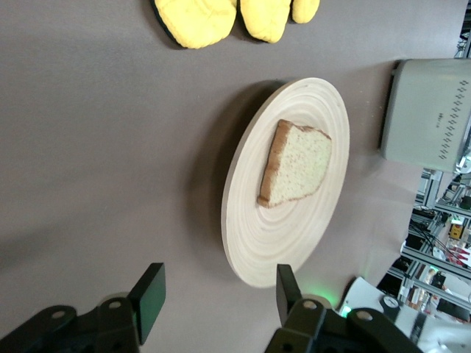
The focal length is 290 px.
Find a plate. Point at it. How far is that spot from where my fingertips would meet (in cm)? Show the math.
Where the fingertips would meet: pixel (219, 287), depth: about 16.4 cm
Plate: pixel (262, 238), depth: about 41.0 cm
Forward = object depth - fingertip depth = 41.0 - 16.4 = 24.6 cm
Right of the fingertips: about 4.6 cm
Down from the fingertips: about 2.3 cm
Total distance = sqrt(forward^2 + right^2 + down^2) = sqrt(24.6^2 + 4.6^2 + 2.3^2) = 25.1 cm
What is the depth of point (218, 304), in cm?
41.1
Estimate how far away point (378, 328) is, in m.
0.097
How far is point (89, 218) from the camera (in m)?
0.243
